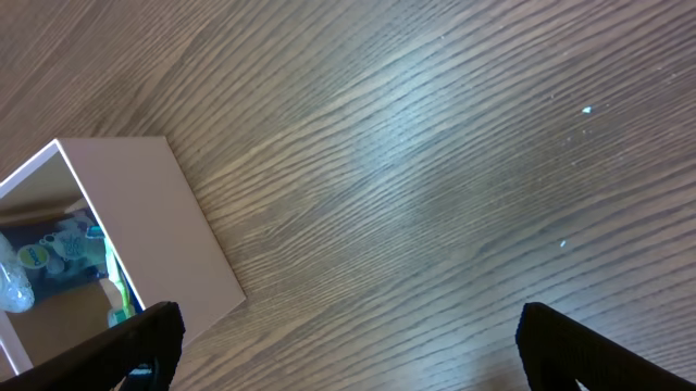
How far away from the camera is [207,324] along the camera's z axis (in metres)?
0.30

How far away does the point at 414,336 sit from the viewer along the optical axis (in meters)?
0.31

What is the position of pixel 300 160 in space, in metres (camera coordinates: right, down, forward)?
(-0.039, -0.030, 0.314)

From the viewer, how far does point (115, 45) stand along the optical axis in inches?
14.01

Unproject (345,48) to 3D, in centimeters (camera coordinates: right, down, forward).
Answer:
(0.0, -11.9, 28.6)

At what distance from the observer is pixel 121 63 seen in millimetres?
357

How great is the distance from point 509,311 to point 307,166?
0.20 metres

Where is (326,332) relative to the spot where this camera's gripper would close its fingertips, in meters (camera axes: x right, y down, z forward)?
(-0.017, 0.097, 0.239)

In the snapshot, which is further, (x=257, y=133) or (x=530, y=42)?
(x=257, y=133)

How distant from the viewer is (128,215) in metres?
0.28

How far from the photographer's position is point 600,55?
0.23 m

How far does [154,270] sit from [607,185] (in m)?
0.34

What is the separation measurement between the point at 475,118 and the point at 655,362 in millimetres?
219

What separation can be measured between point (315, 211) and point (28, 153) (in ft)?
1.23

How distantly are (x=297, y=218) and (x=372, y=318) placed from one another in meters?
0.11

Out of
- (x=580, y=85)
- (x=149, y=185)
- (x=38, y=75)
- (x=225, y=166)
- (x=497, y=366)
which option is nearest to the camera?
(x=580, y=85)

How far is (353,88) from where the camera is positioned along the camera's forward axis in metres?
0.29

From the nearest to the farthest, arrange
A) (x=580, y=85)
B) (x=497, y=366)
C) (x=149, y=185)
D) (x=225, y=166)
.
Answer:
(x=580, y=85), (x=497, y=366), (x=149, y=185), (x=225, y=166)

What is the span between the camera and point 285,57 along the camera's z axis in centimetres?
30.3

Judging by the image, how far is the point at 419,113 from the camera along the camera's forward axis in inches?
10.89

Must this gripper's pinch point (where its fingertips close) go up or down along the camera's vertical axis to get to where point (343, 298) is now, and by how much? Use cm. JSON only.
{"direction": "down", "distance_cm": 6.0}

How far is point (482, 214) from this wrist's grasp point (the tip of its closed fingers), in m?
0.21

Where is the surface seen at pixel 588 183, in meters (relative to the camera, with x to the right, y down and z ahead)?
(0.174, -0.008, 0.249)

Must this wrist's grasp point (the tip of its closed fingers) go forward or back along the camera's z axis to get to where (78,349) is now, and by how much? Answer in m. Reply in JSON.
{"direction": "back", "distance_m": 0.027}

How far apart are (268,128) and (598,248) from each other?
0.28m

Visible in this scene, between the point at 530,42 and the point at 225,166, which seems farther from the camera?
the point at 225,166

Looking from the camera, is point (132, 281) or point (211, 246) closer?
point (132, 281)
